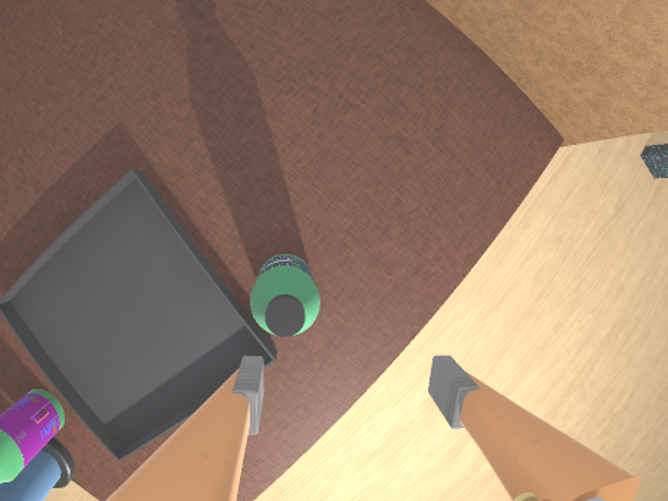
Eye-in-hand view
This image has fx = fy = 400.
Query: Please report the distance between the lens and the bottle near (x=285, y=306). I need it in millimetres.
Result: 292
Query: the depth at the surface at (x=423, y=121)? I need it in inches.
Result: 17.5
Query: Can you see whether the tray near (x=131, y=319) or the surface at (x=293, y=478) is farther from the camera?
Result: surface at (x=293, y=478)
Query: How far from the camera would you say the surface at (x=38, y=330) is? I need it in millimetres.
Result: 411
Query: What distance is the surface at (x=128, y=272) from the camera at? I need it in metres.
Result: 0.419
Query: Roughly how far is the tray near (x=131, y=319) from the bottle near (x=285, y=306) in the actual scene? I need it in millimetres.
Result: 243
